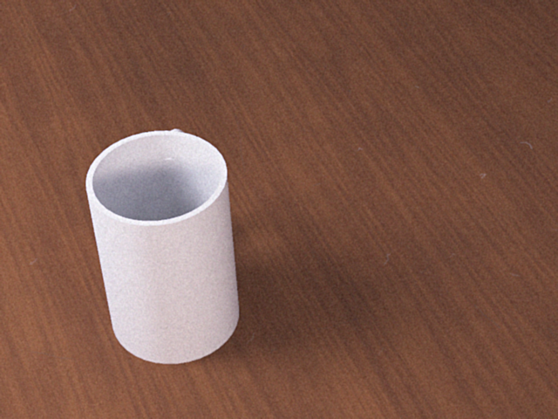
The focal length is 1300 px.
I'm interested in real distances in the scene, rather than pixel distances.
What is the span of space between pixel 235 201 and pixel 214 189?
112 millimetres

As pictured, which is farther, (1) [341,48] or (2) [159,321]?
(1) [341,48]

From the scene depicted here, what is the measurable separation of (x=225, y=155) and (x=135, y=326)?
0.600ft

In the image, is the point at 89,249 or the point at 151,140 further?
the point at 89,249

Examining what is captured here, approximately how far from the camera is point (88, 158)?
34.78 inches

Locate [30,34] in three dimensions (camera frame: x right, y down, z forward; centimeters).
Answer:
(-18.9, -13.3, 99.0)

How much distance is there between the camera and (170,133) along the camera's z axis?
28.59 inches

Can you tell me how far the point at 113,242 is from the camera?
0.693m

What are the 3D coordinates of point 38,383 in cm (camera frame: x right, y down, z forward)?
(-13.7, 9.9, 74.3)

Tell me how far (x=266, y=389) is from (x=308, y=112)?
24.6 cm

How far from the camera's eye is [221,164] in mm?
706

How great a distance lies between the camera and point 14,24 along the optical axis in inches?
39.41

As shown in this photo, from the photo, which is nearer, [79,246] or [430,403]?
[430,403]

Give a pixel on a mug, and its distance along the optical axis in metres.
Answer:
(170,259), 0.692 metres

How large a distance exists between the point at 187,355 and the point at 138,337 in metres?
0.031

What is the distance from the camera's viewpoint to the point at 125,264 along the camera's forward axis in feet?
2.296

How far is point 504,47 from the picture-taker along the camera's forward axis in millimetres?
955

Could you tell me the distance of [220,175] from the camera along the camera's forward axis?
71.4 centimetres
